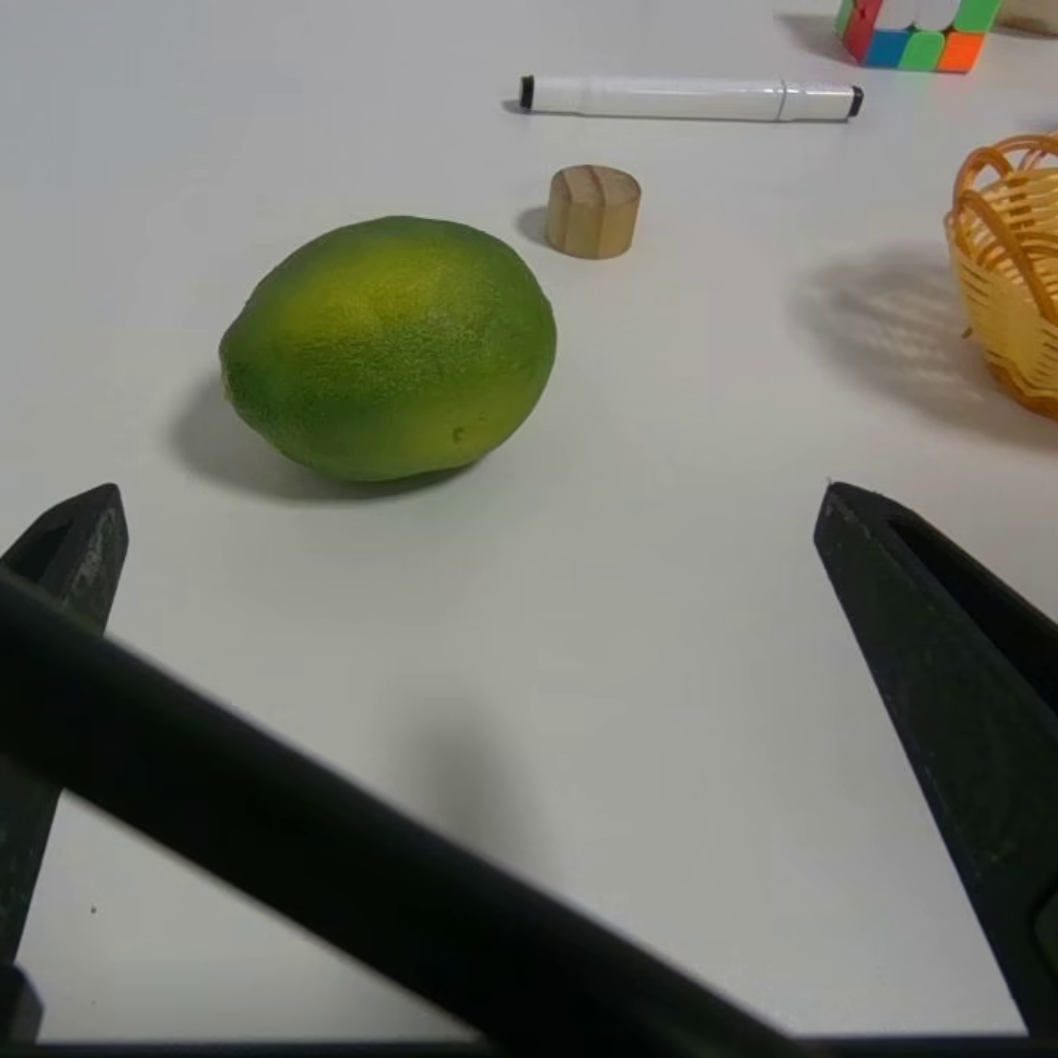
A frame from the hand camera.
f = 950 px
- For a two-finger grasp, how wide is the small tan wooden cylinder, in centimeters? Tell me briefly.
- About 3.1 centimeters across.
